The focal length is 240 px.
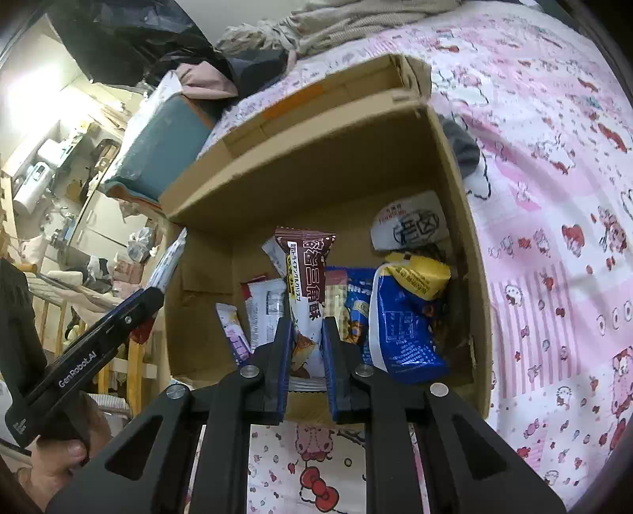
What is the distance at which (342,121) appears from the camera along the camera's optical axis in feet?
0.490

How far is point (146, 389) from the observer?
118.6 centimetres

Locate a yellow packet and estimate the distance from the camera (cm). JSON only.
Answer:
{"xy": [419, 276], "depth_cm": 14.2}

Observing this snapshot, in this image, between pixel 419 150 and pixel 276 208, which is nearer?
pixel 419 150

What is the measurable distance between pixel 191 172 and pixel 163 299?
0.652 feet

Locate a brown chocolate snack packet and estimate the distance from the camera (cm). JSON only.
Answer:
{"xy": [307, 284], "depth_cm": 12.2}

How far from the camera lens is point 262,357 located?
3.54 inches

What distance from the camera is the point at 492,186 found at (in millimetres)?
185

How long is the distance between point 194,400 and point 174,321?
20.0 centimetres

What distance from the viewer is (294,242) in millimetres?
133

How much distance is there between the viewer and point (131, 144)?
0.459 m

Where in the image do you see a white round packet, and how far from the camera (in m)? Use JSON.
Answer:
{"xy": [411, 225], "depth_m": 0.199}

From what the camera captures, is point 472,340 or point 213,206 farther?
point 213,206

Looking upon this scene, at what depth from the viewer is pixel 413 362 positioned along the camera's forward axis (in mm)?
137

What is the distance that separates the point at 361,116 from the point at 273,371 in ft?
0.502

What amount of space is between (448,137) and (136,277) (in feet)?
8.176

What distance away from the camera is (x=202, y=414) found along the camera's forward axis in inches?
2.46

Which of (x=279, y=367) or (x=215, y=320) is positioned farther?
(x=215, y=320)

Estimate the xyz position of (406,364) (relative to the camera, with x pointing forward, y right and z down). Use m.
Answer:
(0.138, 0.064, 0.065)

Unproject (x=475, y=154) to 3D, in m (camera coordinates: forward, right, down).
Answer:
(0.189, 0.175, -0.113)
